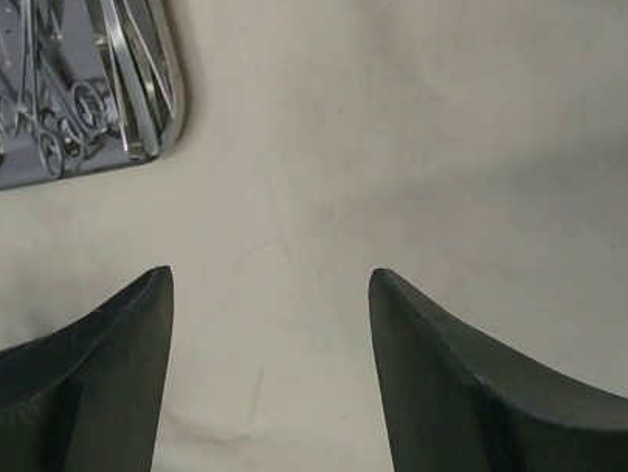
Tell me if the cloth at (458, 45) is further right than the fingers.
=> yes
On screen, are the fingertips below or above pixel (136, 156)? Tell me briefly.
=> In the picture, the fingertips are below pixel (136, 156).
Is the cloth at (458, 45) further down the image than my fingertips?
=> No.
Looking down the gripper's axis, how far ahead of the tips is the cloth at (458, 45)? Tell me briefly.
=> 0.074 meters more.
